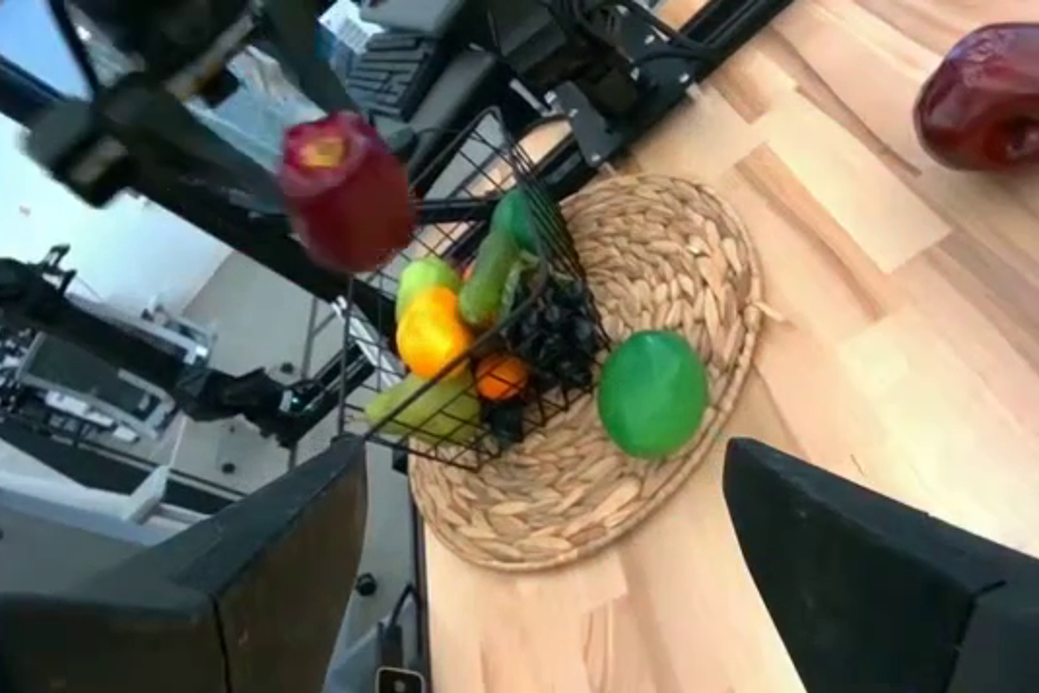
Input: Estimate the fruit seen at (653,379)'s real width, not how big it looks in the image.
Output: 0.067 metres, roughly.
